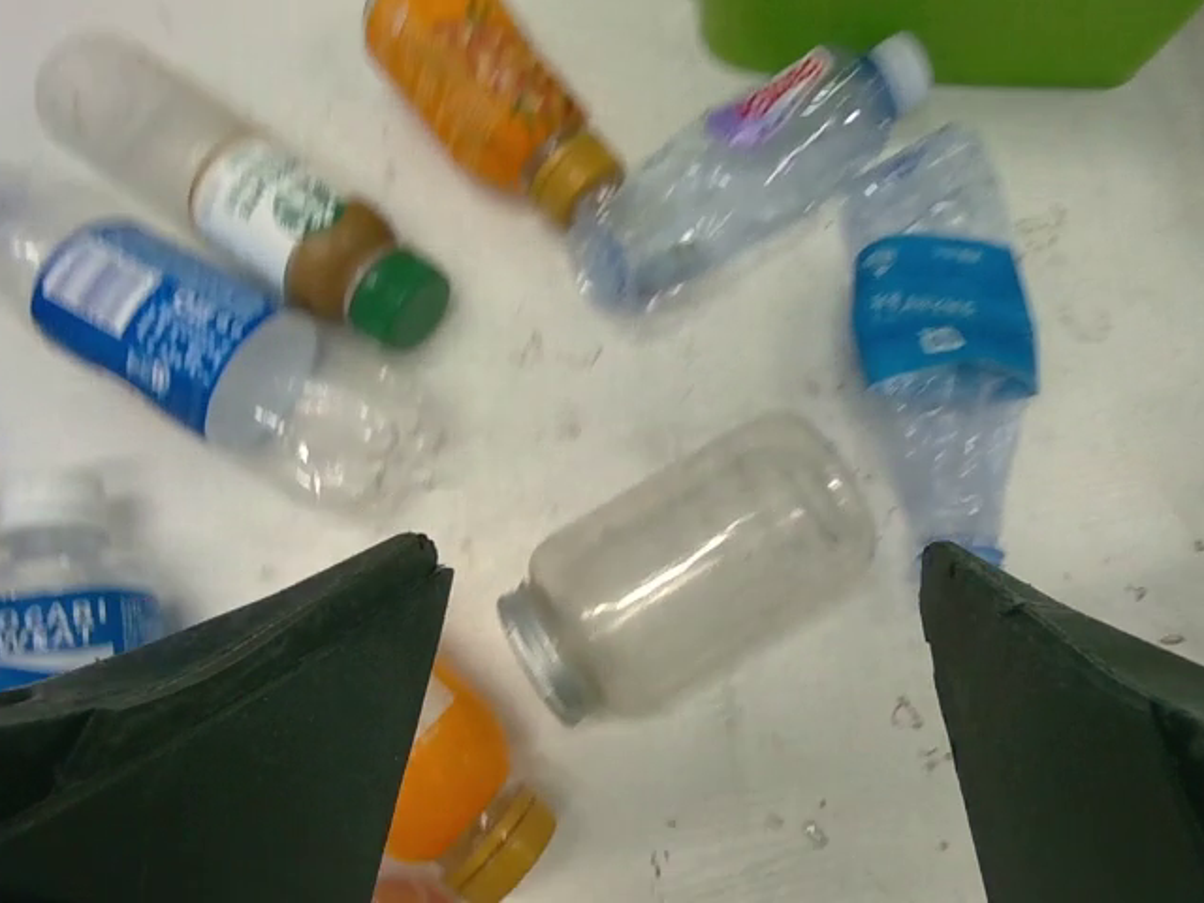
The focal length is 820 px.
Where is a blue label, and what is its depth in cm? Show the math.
Position in the image: (147, 311)
Endpoints: (111, 369), (183, 250)
Apparent size = sqrt((183 - 111)^2 + (369 - 250)^2) = 139 px
Actual size ≈ 5.1 cm
Distance = focal length * actual size / apparent size = 820 * 5.1 / 139 = 30.1 cm
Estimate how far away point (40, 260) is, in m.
0.294
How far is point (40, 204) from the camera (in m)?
0.312
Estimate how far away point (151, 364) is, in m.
0.289
